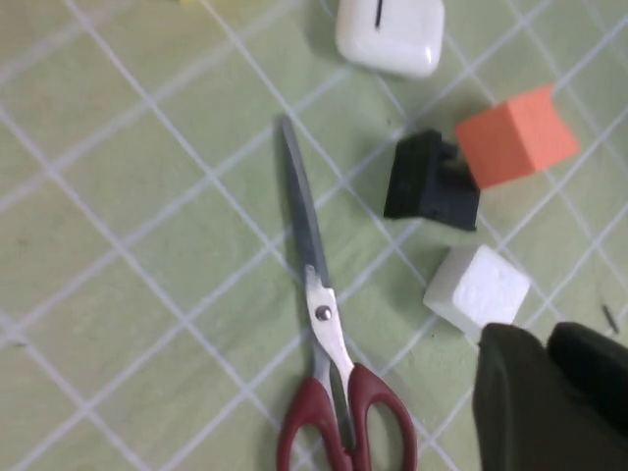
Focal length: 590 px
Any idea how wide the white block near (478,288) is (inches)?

Somewhere near 1.6 inches.

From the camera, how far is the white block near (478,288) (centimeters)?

I'd estimate 26.1 centimeters.

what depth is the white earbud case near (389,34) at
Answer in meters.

It's roughly 0.266 meters from the lens.

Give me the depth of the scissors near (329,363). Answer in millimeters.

Looks like 257 millimeters.

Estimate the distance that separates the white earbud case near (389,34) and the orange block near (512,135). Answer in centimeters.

The distance is about 7.2 centimeters.

